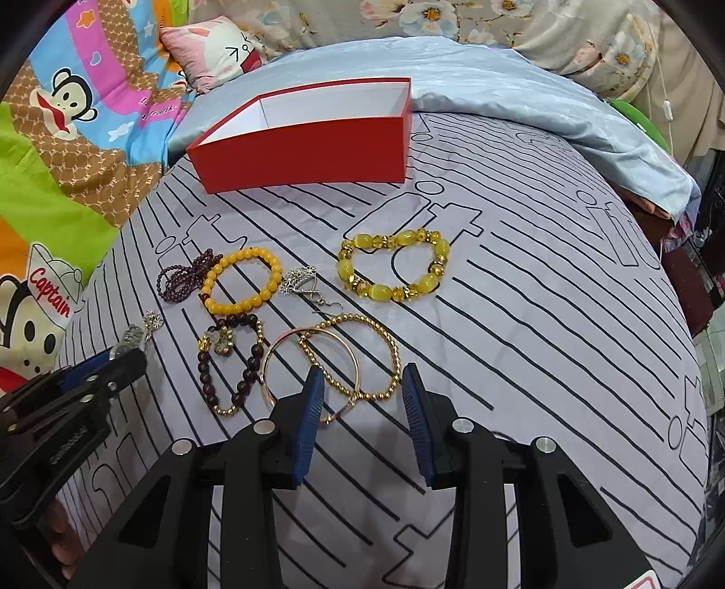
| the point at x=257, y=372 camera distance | 6.2 inches. |
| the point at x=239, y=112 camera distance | 11.6 inches. |
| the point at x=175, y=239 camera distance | 9.3 inches. |
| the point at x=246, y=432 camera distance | 2.9 inches. |
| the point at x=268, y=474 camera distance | 2.5 inches. |
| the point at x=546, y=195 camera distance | 8.5 inches. |
